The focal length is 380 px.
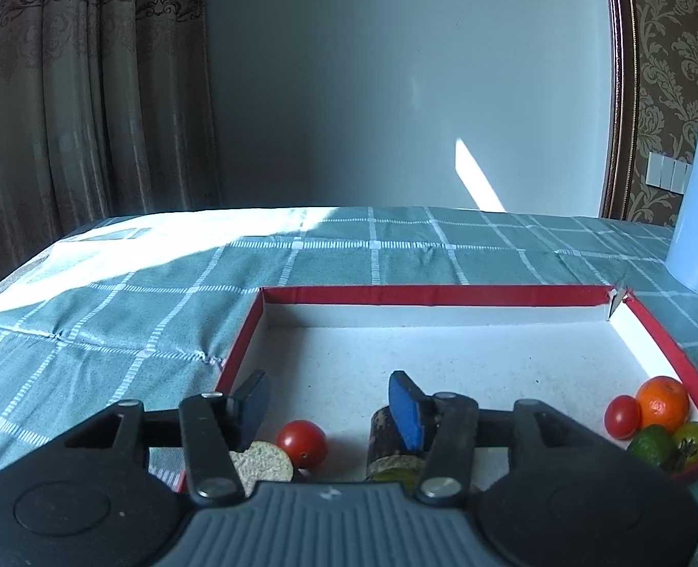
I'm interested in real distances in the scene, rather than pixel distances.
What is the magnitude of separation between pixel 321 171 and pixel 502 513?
1134 millimetres

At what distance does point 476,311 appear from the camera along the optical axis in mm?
289

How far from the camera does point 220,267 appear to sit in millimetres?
393

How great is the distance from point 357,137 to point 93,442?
3.533ft

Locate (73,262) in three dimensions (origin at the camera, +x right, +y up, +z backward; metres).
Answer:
(-0.364, 0.029, -0.410)

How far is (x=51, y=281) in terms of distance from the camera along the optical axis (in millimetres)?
361

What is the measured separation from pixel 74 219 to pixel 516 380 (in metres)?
0.877

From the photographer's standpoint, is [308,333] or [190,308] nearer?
[308,333]

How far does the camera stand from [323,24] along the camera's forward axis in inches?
36.06

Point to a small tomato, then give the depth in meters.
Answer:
(621,416), 0.177 meters

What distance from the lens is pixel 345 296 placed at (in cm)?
28.8

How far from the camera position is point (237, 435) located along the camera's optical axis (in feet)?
0.305

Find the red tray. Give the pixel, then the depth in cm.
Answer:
[442,297], 28.8 cm

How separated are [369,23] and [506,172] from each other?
0.564 meters

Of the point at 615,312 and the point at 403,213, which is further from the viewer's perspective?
the point at 403,213

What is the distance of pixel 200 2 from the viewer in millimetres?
930

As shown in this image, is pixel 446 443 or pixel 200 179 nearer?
pixel 446 443

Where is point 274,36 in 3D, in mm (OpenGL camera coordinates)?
(-213, 744, -960)

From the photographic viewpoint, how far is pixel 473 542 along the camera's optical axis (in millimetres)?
46

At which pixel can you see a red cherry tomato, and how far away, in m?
[303, 443], 0.170 m
